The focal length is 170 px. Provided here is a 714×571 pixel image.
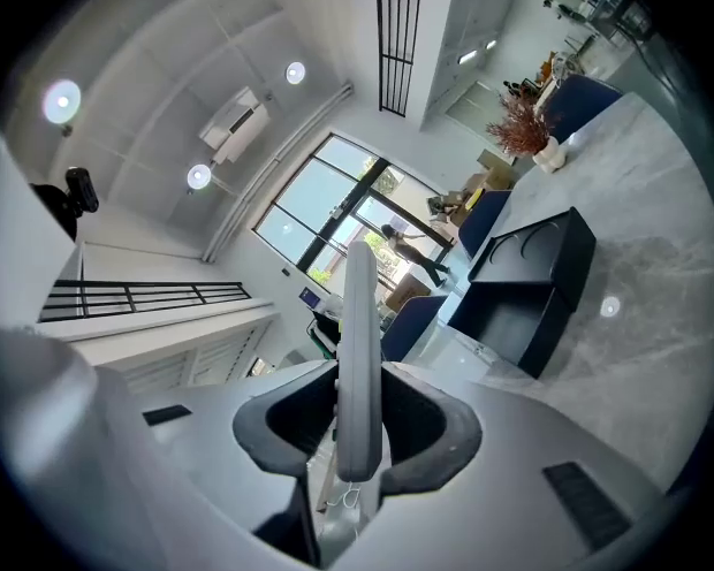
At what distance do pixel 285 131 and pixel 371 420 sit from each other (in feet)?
17.08

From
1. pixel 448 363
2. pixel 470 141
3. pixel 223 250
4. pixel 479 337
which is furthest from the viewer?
pixel 223 250

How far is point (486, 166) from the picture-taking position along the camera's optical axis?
2.84 meters

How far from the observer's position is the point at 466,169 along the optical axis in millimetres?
3044

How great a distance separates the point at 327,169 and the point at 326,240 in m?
1.80

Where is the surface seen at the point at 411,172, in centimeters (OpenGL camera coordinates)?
(121.0, 251.3, -335.5)

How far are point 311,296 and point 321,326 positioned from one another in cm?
82.0

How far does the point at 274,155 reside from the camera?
3260 millimetres

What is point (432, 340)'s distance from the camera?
0.51 meters

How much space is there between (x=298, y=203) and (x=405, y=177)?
2596mm

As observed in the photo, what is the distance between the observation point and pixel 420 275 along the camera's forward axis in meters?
3.60

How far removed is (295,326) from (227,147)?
13.663 ft

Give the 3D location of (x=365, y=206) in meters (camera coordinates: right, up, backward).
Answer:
(0.193, 1.784, -3.726)

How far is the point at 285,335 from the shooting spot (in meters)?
3.80

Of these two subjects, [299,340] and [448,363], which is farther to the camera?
[299,340]

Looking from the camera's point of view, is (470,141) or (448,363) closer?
(448,363)

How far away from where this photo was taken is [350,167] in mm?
3700

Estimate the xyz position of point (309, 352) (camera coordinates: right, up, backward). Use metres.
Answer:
(-1.076, -1.522, -3.732)

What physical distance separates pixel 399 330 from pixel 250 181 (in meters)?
4.58

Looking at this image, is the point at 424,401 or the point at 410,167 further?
the point at 410,167

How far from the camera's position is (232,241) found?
387.4 cm

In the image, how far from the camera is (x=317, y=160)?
376.7 centimetres

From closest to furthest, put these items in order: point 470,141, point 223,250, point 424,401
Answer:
point 424,401 → point 470,141 → point 223,250
